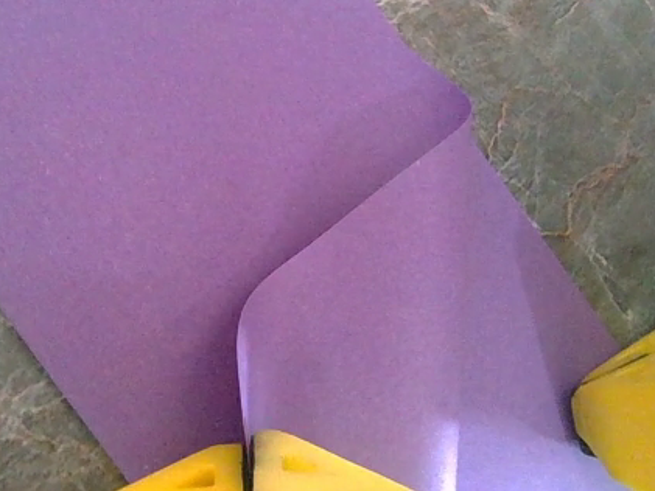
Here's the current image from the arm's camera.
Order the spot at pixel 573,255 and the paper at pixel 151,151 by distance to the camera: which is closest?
the paper at pixel 151,151
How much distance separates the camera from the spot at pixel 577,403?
approximately 12.8 cm
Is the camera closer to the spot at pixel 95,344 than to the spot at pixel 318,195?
yes
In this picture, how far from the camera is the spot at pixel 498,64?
approximately 14.2 cm
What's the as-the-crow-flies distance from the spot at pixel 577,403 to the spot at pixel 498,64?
approximately 7.4 cm
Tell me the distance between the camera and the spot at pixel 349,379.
approximately 11.1 cm
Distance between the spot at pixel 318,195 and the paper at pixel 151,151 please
approximately 3.2 cm
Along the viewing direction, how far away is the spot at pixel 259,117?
approximately 11.4 cm
